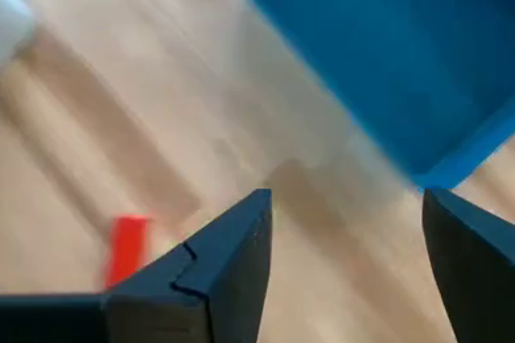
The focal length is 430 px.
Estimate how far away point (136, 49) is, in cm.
37.9
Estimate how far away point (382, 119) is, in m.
0.371
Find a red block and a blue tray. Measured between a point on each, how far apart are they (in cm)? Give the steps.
Red block: at (132, 223), depth: about 35.2 cm
Blue tray: at (428, 11), depth: about 38.0 cm
Gap across the image: about 31.1 cm
Depth gap = 38.0 - 35.2 = 2.8 cm
Straight-line distance = sqrt(gap across the image^2 + depth gap^2) = sqrt(31.1^2 + 2.8^2) = 31.2 cm
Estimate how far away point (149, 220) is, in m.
0.362
